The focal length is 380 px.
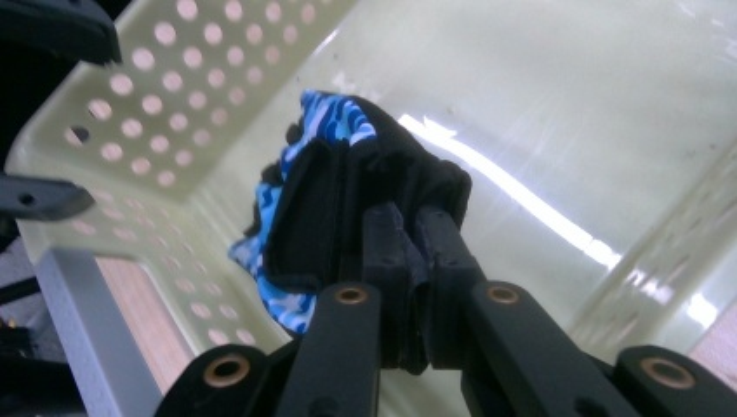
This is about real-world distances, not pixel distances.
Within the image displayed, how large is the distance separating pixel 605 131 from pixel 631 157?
1.5cm

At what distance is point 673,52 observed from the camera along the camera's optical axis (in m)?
0.152

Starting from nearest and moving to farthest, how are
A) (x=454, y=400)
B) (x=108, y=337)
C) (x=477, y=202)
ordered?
(x=108, y=337) < (x=454, y=400) < (x=477, y=202)

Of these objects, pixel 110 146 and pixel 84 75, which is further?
pixel 110 146

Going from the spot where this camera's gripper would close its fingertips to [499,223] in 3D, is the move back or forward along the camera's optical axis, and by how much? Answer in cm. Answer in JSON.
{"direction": "forward", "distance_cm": 4.6}

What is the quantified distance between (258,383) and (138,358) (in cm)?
8.0

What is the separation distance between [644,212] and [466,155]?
0.071 meters

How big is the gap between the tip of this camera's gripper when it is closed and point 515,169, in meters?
0.078

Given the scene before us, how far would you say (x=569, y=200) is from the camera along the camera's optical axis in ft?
0.494

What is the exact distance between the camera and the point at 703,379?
2.04 inches

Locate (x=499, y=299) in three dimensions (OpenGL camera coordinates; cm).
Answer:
(2.3, -1.6, -6.6)

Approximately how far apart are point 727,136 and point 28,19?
0.236m

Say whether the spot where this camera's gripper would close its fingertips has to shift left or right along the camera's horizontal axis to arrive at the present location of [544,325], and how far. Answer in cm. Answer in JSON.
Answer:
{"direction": "right", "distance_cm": 1.9}

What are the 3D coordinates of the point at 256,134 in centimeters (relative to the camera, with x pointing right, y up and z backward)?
(-6.5, 4.3, -22.0)

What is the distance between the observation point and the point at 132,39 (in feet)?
0.533

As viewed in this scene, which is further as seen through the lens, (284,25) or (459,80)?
(284,25)

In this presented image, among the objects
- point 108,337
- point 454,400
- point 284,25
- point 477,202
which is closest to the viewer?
point 108,337

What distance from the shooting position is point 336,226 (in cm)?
10.0

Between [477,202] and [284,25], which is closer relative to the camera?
[477,202]

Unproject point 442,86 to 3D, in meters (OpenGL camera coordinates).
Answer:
(0.037, 0.060, -0.186)

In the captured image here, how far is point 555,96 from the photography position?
165 mm

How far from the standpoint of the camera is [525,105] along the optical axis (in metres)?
0.168

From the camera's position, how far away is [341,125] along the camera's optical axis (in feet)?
0.439

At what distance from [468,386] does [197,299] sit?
127mm

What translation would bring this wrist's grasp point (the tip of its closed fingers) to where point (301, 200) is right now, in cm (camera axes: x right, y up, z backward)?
(-2.9, 0.9, -0.6)

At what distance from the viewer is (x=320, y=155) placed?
0.122m

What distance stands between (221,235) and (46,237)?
0.084m
